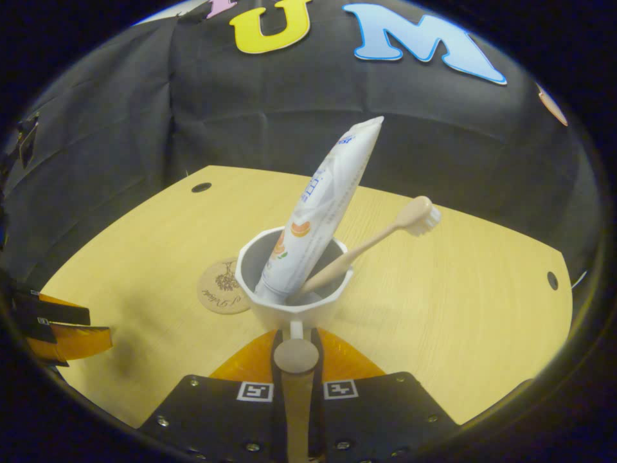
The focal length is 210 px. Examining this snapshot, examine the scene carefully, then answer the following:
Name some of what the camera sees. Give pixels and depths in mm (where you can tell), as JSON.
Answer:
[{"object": "coaster", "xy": [218, 289], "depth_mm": 232}, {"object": "cup", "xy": [294, 296]}]

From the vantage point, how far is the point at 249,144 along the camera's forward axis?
610mm

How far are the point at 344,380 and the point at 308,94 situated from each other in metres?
0.60

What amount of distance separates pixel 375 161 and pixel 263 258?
16.66 inches

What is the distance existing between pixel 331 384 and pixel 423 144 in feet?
1.63

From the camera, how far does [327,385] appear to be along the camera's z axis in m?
0.06

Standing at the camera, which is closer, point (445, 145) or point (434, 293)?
point (434, 293)

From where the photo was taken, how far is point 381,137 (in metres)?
0.42

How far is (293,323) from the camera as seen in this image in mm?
118

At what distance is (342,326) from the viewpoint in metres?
0.20

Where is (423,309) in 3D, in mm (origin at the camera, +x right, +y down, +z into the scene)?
(137, 101, 198)

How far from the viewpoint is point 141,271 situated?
9.89 inches

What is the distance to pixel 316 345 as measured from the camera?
105 mm

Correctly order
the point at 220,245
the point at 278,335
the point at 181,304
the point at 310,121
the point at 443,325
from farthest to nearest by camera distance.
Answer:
the point at 310,121 > the point at 220,245 > the point at 181,304 > the point at 443,325 > the point at 278,335

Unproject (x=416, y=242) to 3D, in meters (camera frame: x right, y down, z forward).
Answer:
(0.174, 0.018, 0.300)

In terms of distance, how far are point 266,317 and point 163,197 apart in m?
0.55

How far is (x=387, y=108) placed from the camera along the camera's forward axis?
36.5 cm

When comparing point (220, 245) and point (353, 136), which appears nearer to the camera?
point (353, 136)
